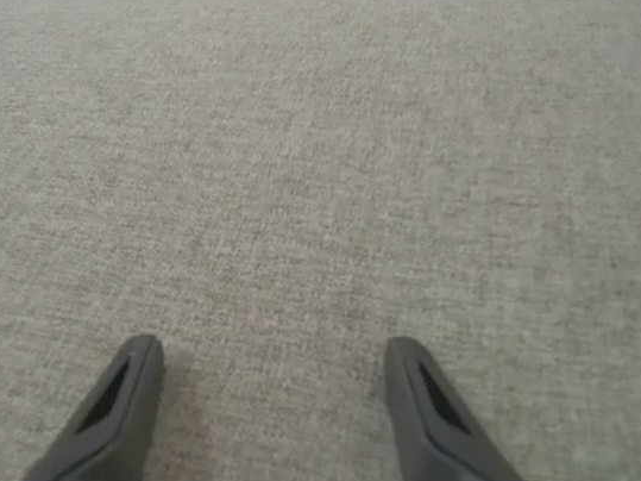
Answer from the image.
| the spot at (159,132) depth (centimeters) | 16.5 |
| the spot at (387,256)-the spot at (546,45) closer to camera | spot at (387,256) |
| the spot at (465,455)-the spot at (269,310) closer to camera | spot at (465,455) |
| estimated depth of the spot at (247,245) (centimeters) | 12.8 |
| the spot at (397,329) camera distance (centimeters) | 10.8 |
